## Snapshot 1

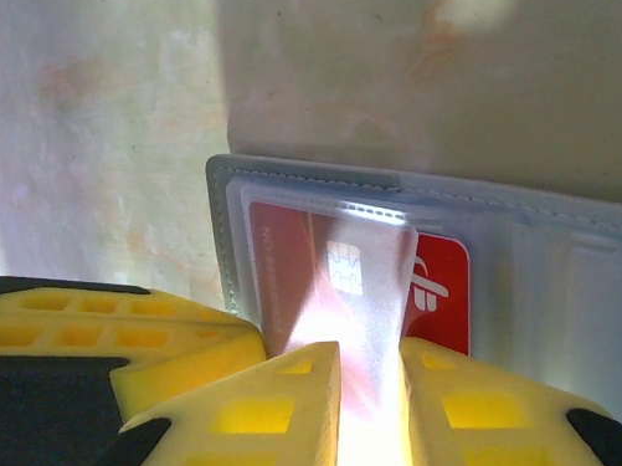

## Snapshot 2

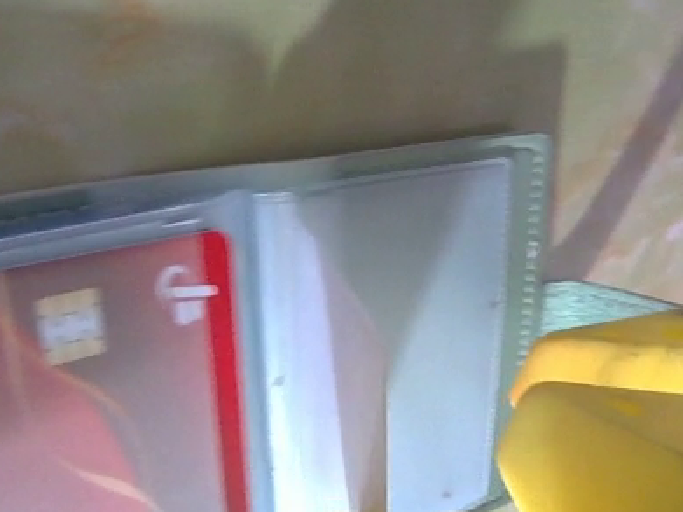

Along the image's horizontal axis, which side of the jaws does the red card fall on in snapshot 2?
left
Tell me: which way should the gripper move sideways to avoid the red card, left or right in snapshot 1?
left
